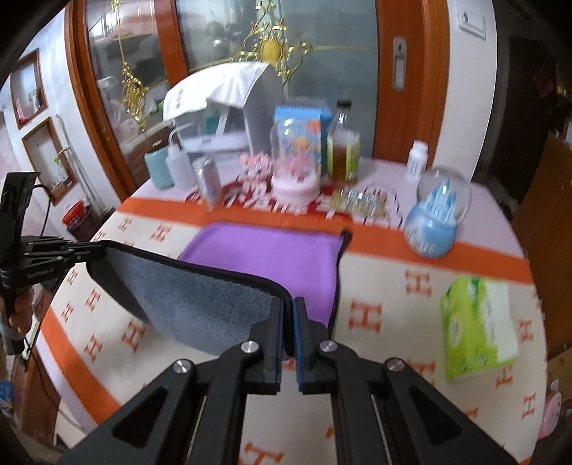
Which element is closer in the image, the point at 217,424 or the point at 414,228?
the point at 217,424

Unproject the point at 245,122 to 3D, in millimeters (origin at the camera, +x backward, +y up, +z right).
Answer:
(-474, 307, -103)

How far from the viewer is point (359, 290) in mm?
309

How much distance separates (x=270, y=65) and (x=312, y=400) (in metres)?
0.69

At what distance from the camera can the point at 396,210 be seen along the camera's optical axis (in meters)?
0.42

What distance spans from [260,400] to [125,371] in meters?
0.23

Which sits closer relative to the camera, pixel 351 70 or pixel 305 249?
pixel 305 249

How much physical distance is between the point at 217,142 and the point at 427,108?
580 millimetres

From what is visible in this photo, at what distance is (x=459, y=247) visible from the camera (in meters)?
0.34

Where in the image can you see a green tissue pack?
[475, 321]

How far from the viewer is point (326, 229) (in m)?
0.40

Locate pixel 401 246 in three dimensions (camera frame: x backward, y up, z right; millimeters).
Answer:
(-355, -1, 206)

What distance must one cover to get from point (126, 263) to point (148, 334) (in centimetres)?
18.8

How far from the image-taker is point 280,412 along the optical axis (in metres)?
0.21

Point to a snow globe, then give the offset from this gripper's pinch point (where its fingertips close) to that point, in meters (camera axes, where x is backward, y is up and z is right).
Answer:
(436, 214), offset (-0.160, 0.087, 0.239)

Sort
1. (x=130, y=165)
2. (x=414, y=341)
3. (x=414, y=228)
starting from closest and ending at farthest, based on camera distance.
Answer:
(x=414, y=341), (x=414, y=228), (x=130, y=165)

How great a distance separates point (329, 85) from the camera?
0.49 meters

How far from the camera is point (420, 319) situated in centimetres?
26.3

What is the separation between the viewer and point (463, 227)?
0.37m
